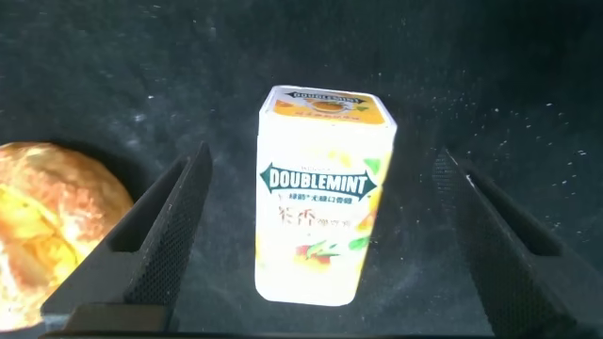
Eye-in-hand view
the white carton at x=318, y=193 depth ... 9.3 cm
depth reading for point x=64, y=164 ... 12.6 cm
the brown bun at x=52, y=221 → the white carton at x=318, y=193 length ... 10.5 cm
